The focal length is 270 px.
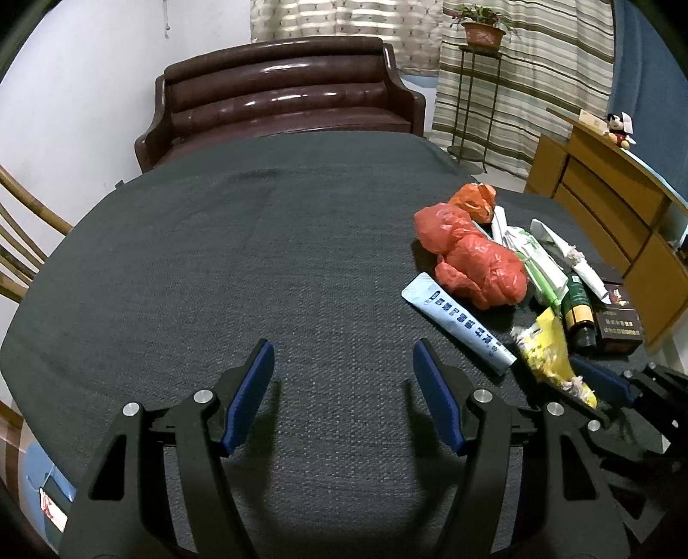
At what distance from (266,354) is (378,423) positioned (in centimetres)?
6.5

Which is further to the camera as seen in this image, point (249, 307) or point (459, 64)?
point (459, 64)

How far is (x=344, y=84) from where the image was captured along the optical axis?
1.653 m

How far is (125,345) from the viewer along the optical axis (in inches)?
5.49

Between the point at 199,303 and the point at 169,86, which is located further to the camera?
the point at 169,86

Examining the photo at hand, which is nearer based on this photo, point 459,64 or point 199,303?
point 199,303

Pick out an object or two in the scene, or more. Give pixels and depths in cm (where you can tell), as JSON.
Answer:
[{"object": "wooden cabinet", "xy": [610, 207]}, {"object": "plant stand", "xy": [479, 51]}, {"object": "brown leather armchair", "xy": [279, 94], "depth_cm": 156.3}, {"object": "dark tablecloth", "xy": [259, 237], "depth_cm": 21.8}]

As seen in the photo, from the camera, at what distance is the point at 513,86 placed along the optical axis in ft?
4.108

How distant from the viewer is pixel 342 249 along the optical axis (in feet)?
0.676

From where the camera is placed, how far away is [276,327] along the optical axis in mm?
157

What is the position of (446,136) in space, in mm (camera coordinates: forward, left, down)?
(1862, -838, -1166)

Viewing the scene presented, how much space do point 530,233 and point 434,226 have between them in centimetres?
14.4

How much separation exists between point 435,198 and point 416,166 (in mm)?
146

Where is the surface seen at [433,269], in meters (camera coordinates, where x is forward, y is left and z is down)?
(0.190, -0.066, -0.006)

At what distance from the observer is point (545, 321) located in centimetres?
12.8

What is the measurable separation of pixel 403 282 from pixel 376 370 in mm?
68

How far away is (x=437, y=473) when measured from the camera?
9.6cm

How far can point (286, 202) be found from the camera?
256 mm
